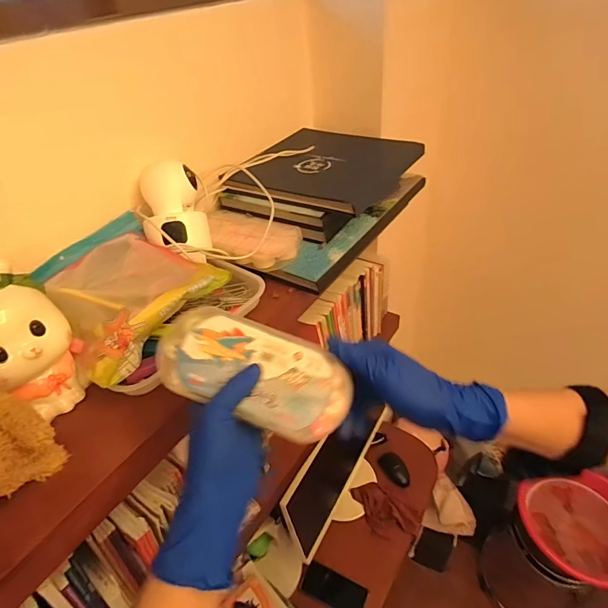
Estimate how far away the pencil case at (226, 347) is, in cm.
35.4
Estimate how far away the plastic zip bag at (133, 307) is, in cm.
44.9
